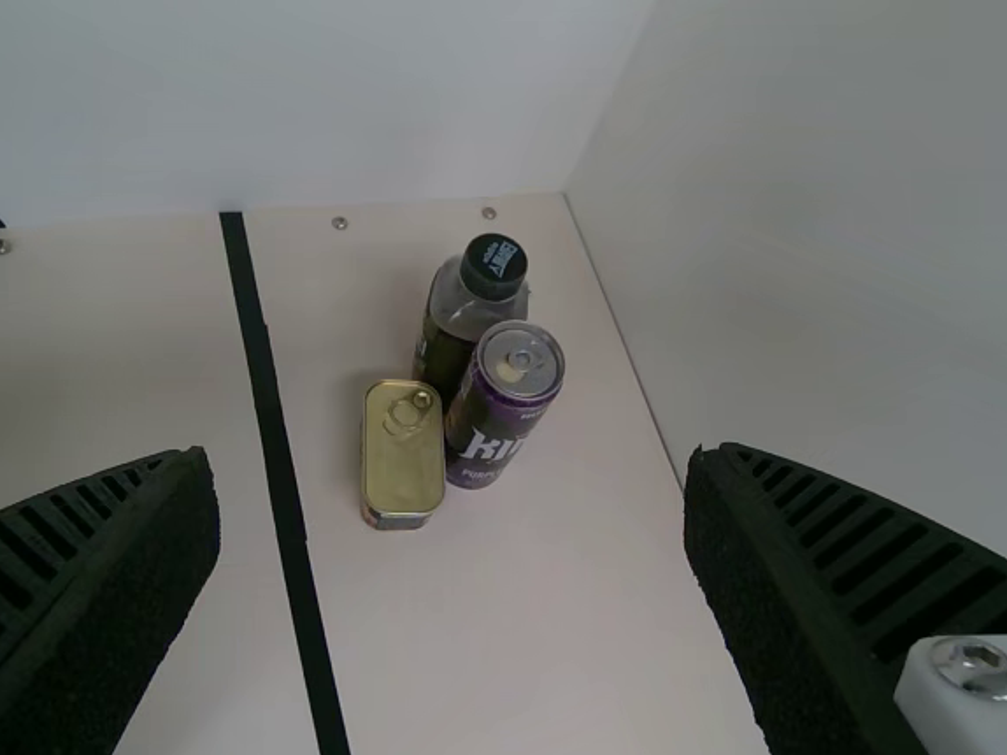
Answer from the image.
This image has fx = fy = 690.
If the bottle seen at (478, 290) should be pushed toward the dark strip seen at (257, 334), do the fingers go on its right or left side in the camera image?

Right.

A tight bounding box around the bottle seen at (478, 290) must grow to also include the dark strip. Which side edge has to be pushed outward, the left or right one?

Left.

